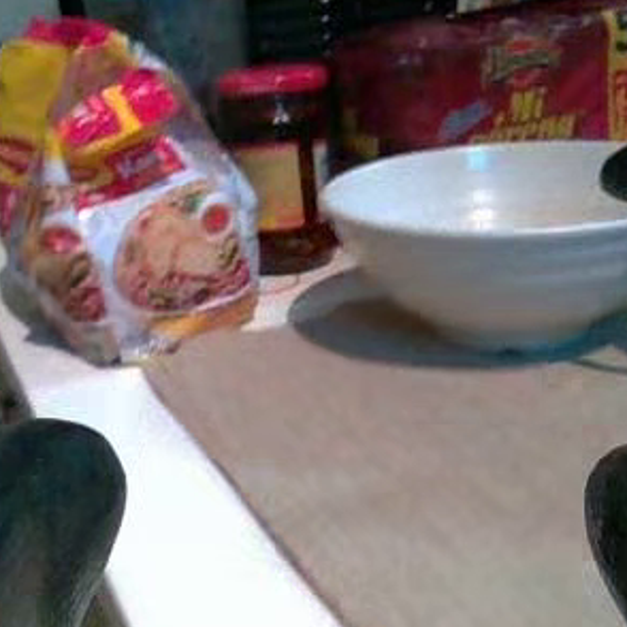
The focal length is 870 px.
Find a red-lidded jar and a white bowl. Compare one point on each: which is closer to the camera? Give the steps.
Red-lidded jar: pixel (271, 107), depth ≈ 45.2 cm
White bowl: pixel (542, 267), depth ≈ 29.9 cm
Comparison: 29.9 < 45.2
Closer: white bowl
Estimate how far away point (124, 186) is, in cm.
37.7
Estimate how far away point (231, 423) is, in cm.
32.9
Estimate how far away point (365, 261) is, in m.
0.343
